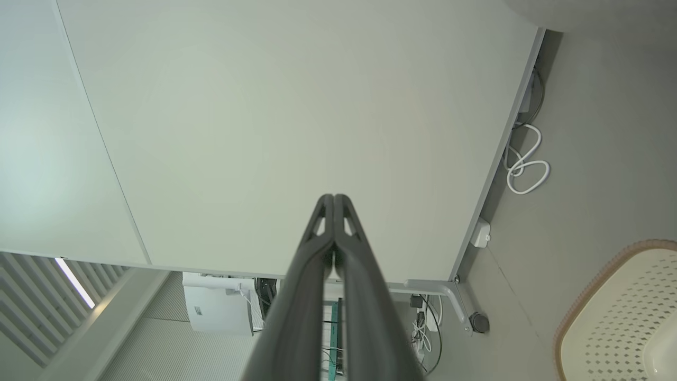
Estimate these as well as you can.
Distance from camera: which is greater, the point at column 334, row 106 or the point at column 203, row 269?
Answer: the point at column 203, row 269
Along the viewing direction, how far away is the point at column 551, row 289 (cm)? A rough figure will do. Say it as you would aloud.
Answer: fifty-nine centimetres
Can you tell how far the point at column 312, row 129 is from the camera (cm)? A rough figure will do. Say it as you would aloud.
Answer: seventy-one centimetres
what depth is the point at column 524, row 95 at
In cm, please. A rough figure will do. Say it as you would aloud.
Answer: sixty-eight centimetres
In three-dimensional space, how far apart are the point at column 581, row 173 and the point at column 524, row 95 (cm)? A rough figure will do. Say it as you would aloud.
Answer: twenty-six centimetres
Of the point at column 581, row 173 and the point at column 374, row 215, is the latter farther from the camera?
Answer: yes
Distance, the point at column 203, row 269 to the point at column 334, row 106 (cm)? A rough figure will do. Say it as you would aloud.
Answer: eighty-one centimetres
